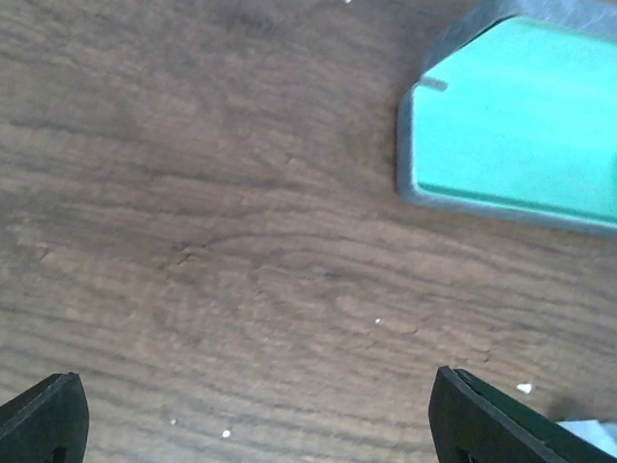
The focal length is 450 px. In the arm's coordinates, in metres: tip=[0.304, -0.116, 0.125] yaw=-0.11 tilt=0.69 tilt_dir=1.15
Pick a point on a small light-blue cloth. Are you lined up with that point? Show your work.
Small light-blue cloth: at (602, 436)
Where the gripper would land if lowered vertically: (198, 364)
Error right in the image ~ 0.214 m
Error up in the image ~ -0.042 m
Image right, in the arm's axes = (cos(yaw), sin(yaw)) = (cos(-0.11), sin(-0.11)) = (0.994, -0.110)
Image up, in the arm's axes = (-sin(yaw), cos(yaw)) = (0.110, 0.994)
Move = error right * image right + error up * image up = 0.214 * (0.994, -0.110) + (-0.042) * (0.110, 0.994) = (0.208, -0.065) m
Goal = tip + move = (0.304, -0.116) + (0.208, -0.065) = (0.512, -0.181) m
Length of the move = sqrt(0.208**2 + (-0.065)**2) = 0.218 m
Lined up (within 0.02 m)? 0.218 >= 0.02, so no
